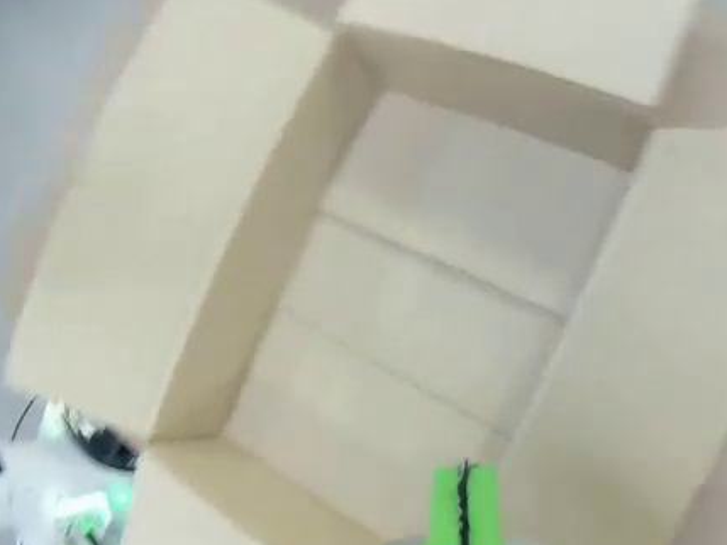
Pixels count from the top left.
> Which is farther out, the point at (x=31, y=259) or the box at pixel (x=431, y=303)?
The point at (x=31, y=259) sits farther back.
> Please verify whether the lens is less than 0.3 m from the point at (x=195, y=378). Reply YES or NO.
NO
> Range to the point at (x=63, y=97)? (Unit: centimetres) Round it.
Close to 222 cm.
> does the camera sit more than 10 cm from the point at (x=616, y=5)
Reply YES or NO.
YES
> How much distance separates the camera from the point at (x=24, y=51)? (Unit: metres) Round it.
The point at (x=24, y=51) sits about 2.49 m away.
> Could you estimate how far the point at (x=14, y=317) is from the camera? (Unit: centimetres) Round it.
Depth: 70 cm.
